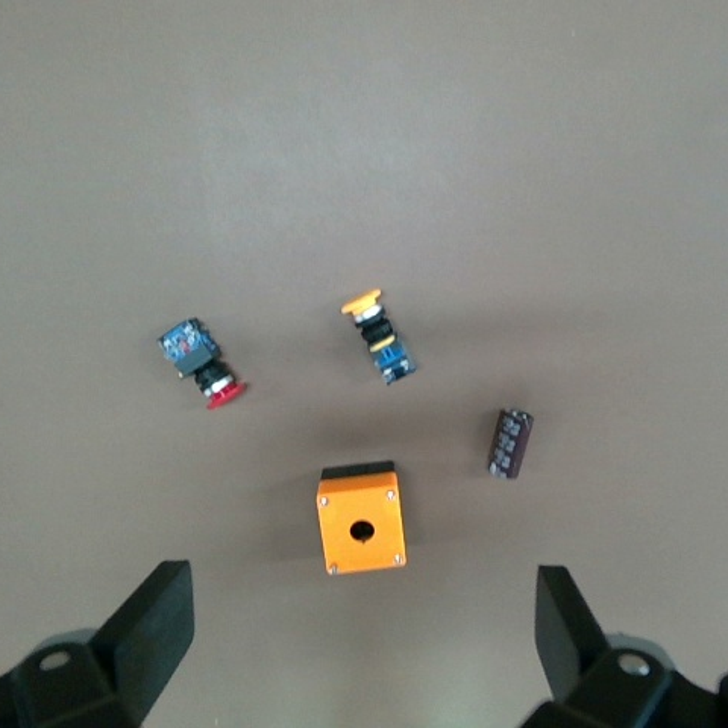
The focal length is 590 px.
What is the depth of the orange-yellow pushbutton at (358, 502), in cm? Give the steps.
Actual size ≈ 9.3 cm
Edges: (354, 466), (366, 568)
Size in the image = sqrt((366 - 354)^2 + (568 - 466)^2) = 103 px
Distance from the camera = focal length * actual size / size in the image = 590 * 9.3 / 103 = 53.3 cm
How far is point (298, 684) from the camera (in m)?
0.62
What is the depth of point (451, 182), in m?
0.52
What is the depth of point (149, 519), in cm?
56.9
